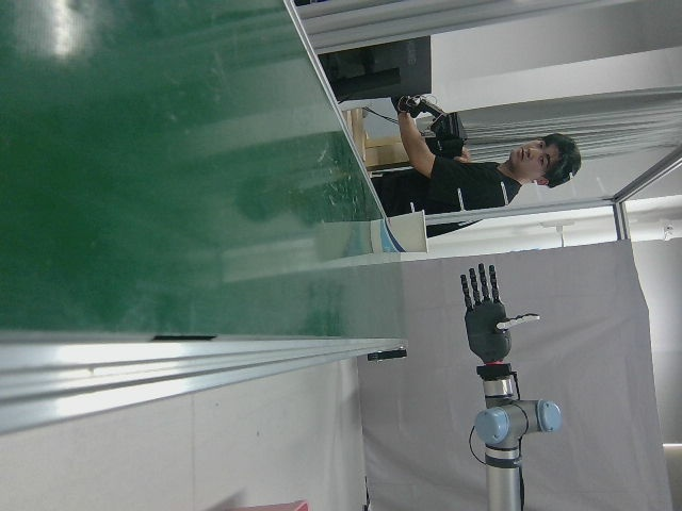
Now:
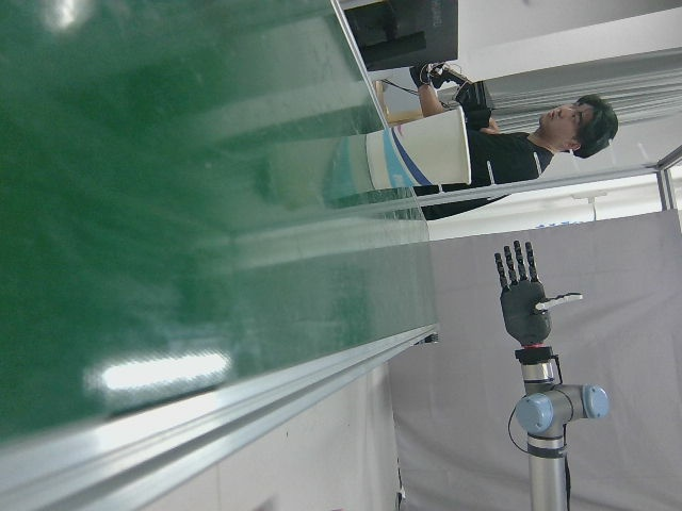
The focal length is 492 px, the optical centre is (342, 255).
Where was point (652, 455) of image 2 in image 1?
[605, 471]
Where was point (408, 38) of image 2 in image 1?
[384, 73]
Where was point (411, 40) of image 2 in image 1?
[387, 76]
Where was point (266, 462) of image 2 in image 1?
[238, 458]
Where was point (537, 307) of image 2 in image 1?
[498, 326]
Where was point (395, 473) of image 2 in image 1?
[362, 485]
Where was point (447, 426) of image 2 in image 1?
[413, 440]
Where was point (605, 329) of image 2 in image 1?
[564, 350]
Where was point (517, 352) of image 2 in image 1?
[478, 368]
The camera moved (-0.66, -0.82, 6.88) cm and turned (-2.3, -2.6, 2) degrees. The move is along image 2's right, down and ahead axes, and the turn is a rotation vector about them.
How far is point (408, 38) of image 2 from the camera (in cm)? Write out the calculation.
In image 1: (384, 73)
Lens distortion: small
Without the rotation = (384, 73) rotated by (2.3, 2.6, -2) degrees = (401, 47)
Disparity in y = 47 - 38 = 9 px, too small to triangulate
Depth by eye ≈ 108.4 cm
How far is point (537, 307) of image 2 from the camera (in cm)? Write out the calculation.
In image 1: (498, 326)
Lens distortion: small
Without the rotation = (498, 326) rotated by (2.3, 2.6, -2) degrees = (524, 301)
Disparity in x = 524 - 537 = -13 px
Pixels from centre = 524 - 342 = 182 px
Depth = (focal length * move right - pixels from centre * move ahead) / disparity = (492 * (-0.66) - 182 * 6.88) / (-13) = (-324.72 - 1252.16) / (-13) = -1576.88 / (-13) = 121.3 cm
